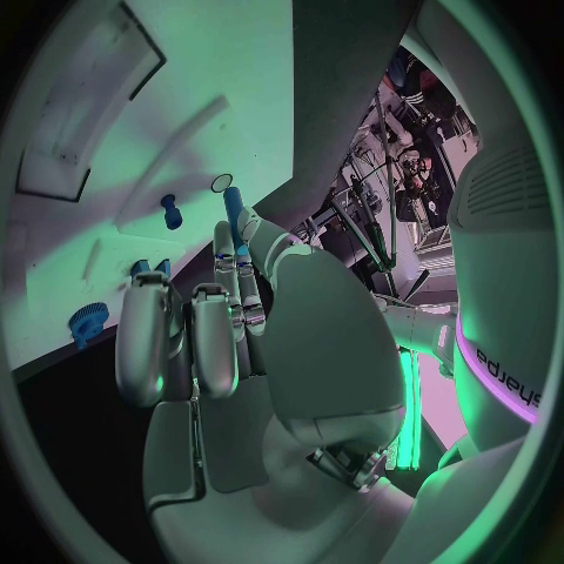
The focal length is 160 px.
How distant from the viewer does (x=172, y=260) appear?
0.196 meters

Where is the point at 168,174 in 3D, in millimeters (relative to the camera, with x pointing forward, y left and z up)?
(87, 77, 60)

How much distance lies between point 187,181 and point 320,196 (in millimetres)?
411

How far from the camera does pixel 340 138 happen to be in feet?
0.644

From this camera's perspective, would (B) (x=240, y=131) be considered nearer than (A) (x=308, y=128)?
Yes

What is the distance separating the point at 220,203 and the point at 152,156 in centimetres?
9.8

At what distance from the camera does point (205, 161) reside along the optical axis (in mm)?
102

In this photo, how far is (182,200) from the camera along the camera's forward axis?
4.66 inches

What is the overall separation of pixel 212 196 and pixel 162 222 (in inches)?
2.09

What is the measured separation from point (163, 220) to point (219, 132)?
0.265 ft

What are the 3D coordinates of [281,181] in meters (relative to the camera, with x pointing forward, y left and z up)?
(0.223, -0.006, 0.121)

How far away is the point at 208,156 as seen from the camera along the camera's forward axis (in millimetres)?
100

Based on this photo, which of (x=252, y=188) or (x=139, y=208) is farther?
(x=252, y=188)

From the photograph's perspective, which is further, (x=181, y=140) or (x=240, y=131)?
(x=240, y=131)

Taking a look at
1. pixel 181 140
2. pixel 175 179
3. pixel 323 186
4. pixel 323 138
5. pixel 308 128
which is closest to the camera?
pixel 181 140

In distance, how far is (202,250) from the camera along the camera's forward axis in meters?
0.255

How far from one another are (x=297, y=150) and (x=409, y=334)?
443mm

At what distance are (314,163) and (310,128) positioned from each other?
0.292 ft

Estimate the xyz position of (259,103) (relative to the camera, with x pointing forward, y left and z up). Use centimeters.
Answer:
(8.8, 1.3, 10.4)

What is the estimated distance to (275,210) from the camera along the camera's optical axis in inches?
12.70

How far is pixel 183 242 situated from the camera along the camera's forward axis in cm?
18.2

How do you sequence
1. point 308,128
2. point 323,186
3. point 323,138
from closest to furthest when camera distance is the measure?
point 308,128, point 323,138, point 323,186

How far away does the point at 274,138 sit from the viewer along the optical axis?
5.17 inches
